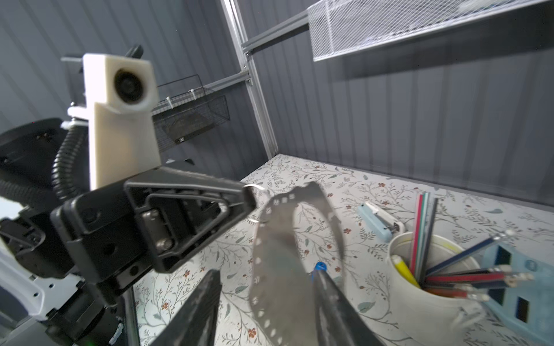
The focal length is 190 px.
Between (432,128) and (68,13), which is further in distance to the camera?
(68,13)

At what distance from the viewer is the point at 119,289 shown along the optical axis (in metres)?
0.126

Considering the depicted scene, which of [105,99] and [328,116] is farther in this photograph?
[328,116]

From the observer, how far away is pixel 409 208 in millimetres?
470

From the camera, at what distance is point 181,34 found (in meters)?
0.690

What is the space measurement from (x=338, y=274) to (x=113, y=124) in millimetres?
427

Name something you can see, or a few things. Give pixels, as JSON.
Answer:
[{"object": "blue-tagged key", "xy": [319, 265]}, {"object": "keyring", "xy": [264, 189]}]

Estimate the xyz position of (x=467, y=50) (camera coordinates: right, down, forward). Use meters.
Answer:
(0.393, -0.216, 0.380)

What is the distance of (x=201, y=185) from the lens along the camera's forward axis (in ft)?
0.377

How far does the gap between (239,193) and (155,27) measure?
778 millimetres

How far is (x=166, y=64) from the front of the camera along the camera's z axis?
0.675 meters

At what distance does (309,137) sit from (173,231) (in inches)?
29.15

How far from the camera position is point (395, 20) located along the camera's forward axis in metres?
0.344

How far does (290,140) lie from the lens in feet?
2.991

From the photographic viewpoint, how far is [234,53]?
82.5 cm

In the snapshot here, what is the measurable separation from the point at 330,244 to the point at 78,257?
0.445m

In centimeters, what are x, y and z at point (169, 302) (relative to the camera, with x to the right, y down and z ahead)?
(-23.0, 29.6, 45.8)

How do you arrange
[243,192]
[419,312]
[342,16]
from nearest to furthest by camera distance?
[243,192] < [419,312] < [342,16]
